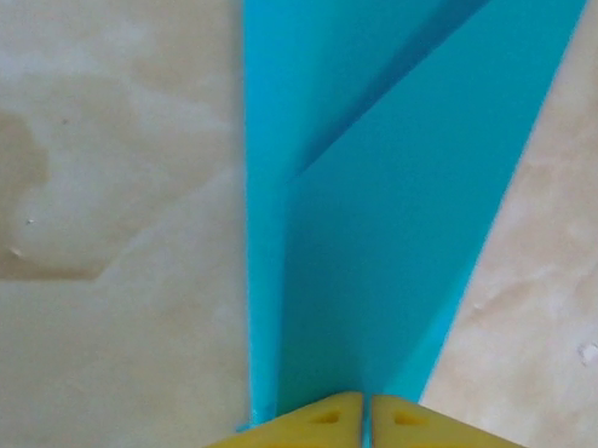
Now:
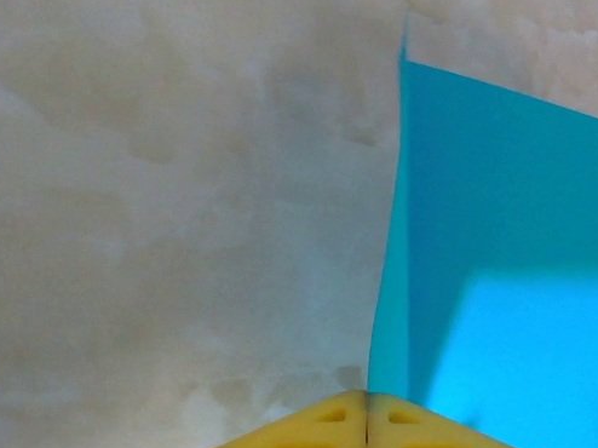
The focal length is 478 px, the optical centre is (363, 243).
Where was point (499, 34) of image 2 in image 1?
out of view
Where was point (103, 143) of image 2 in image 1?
out of view
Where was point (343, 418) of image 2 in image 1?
on the gripper
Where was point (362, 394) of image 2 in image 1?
on the gripper
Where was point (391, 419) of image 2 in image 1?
on the gripper
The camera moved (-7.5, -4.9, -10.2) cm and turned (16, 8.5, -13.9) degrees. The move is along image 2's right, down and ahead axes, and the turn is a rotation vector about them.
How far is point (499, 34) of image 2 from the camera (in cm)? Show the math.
Match in image 1: out of view, so can't triangulate
Depth ≈ 16.6 cm
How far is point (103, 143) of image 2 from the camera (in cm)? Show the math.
Match in image 1: out of view, so can't triangulate
Depth ≈ 9.6 cm
